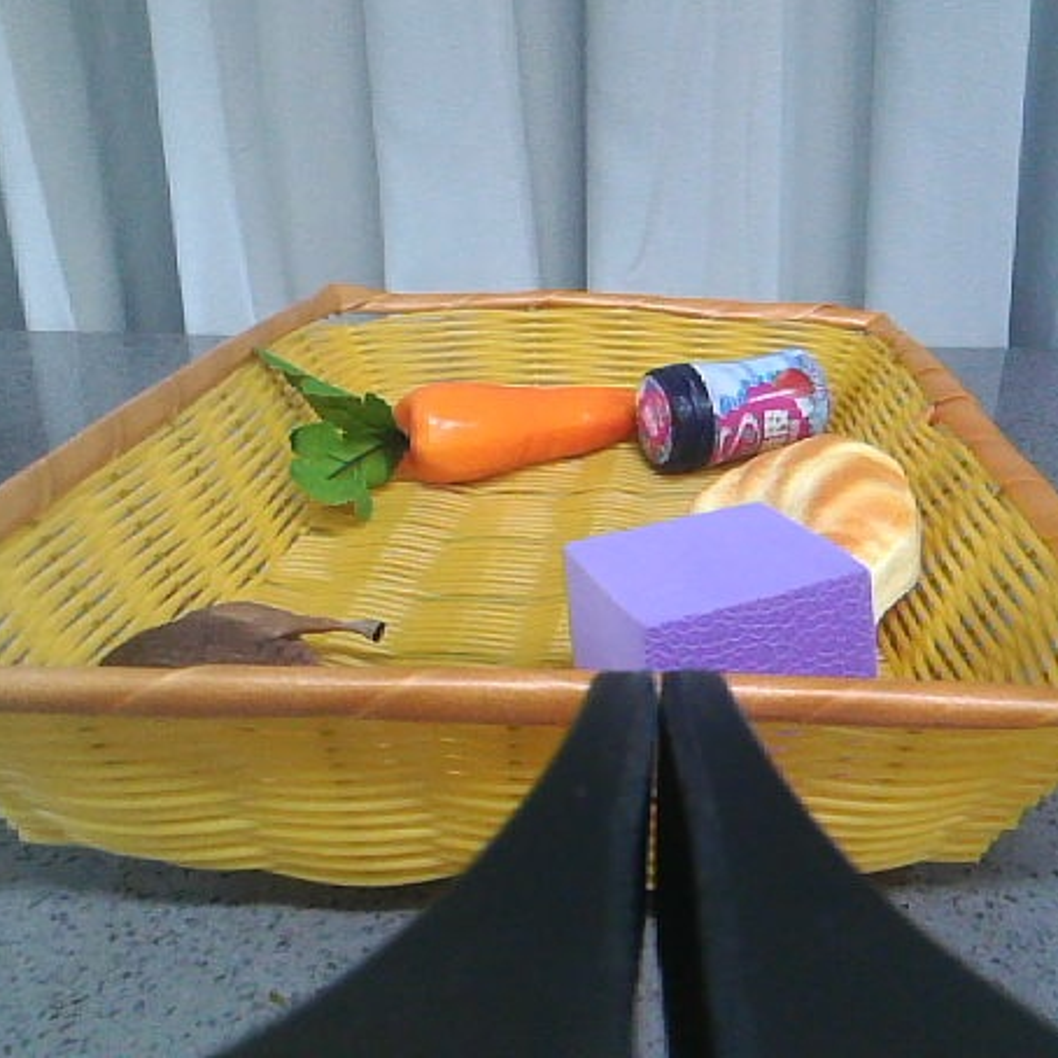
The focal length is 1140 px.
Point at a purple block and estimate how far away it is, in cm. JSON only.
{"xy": [728, 590], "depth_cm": 26.0}
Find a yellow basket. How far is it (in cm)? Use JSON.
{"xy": [376, 765], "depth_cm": 22.5}
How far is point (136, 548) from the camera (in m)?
0.334
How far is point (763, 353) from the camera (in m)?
0.564
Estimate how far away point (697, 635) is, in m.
0.249
